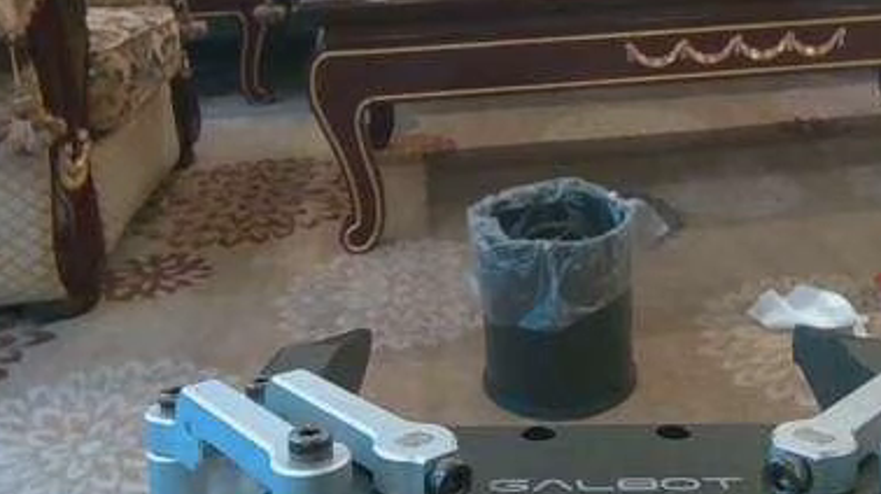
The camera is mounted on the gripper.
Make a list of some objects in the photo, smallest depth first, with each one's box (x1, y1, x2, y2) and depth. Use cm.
black trash can: [468, 179, 636, 419]; 119.0 cm
patterned cushion: [86, 7, 184, 135]; 182.1 cm

